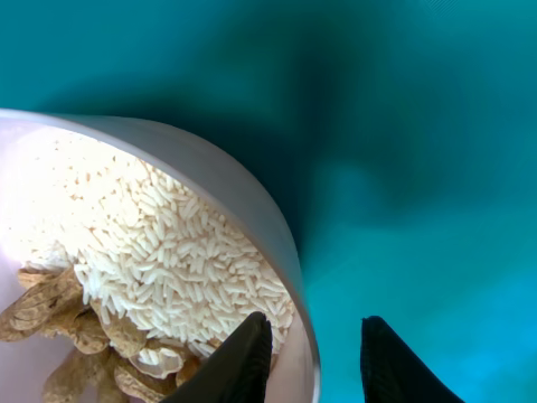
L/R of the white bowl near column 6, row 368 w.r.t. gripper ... left
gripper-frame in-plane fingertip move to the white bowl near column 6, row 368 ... left by 4.0 in / down by 1.1 in
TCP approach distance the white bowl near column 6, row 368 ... 0.4 in
